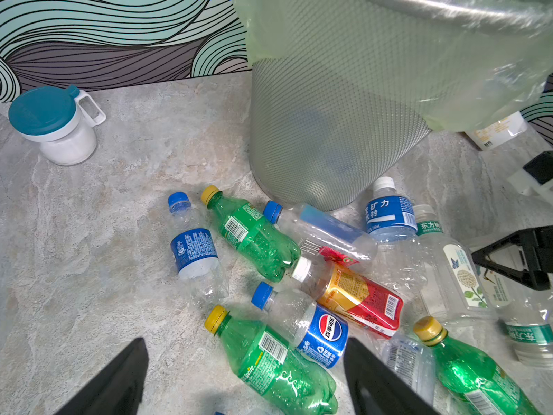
Prompt: Should the gripper move up or down in the image if it needs to get away from the green yellow-capped bottle seen at x=470, y=374?
Response: up

Prompt: What's the sideways direction that gets the gripper clear of the blue cap seen at x=262, y=293?
Response: left

Prompt: The blue cap seen at x=262, y=293 stays where it is. Does the green yellow-capped bottle seen at x=470, y=374 need to be moved left or right to reach it?
Response: left

